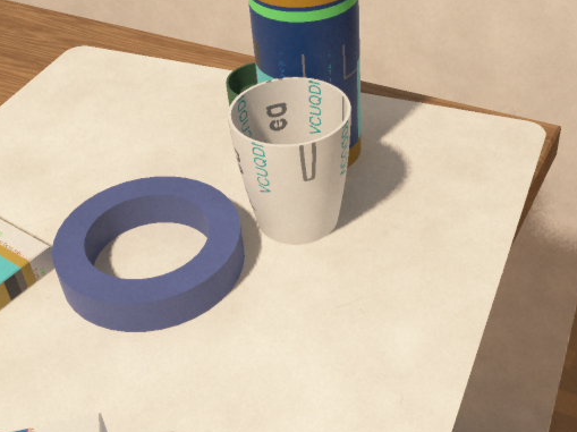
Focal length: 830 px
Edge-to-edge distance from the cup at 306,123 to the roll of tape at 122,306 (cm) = 1 cm
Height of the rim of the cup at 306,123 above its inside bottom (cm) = 8 cm
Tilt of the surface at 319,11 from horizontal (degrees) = 90°
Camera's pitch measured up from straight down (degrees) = 49°
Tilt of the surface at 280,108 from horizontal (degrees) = 86°
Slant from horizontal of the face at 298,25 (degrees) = 90°
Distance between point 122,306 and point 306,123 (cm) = 17 cm
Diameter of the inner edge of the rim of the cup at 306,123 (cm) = 7 cm
